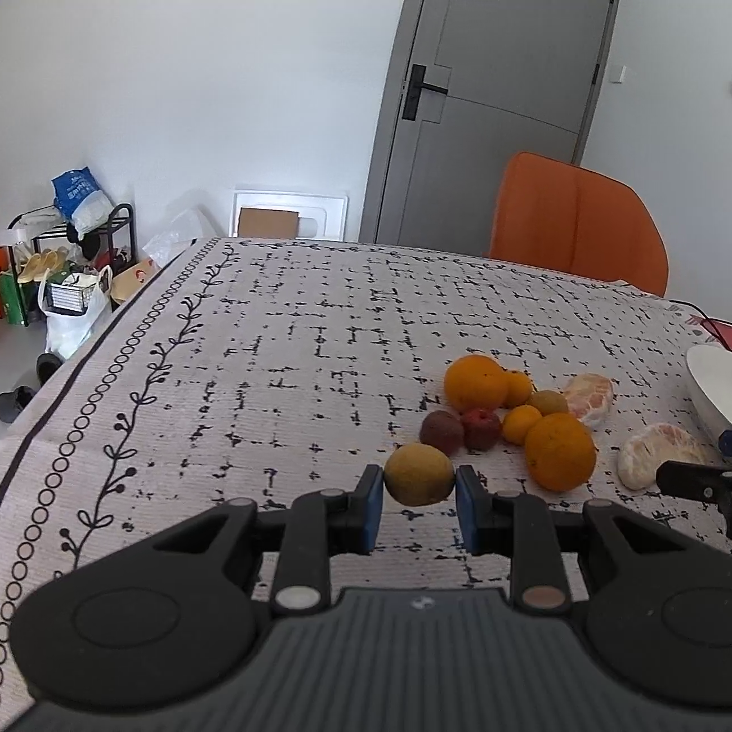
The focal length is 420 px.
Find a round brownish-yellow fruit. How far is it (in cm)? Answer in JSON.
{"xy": [418, 471], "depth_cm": 14.7}
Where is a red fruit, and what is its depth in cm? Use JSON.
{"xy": [480, 423], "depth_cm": 23.1}
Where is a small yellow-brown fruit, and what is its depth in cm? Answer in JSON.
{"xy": [549, 402], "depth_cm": 25.6}
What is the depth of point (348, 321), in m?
0.324
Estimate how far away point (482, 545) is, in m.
0.097
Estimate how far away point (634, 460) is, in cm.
23.9
